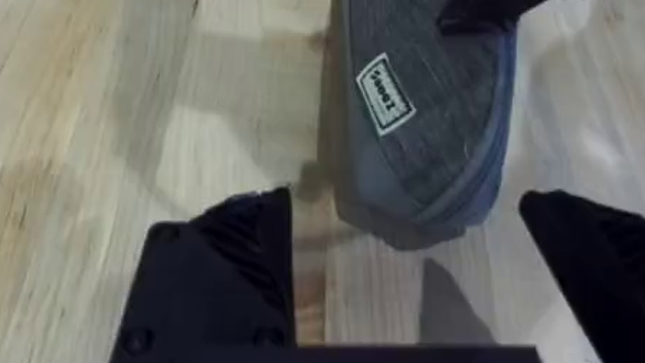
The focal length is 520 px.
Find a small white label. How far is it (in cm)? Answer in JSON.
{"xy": [382, 91], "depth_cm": 25.0}
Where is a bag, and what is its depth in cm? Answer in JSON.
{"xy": [431, 114], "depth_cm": 23.0}
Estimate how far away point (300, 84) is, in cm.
32.2
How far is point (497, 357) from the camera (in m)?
0.089
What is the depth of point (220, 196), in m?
0.270
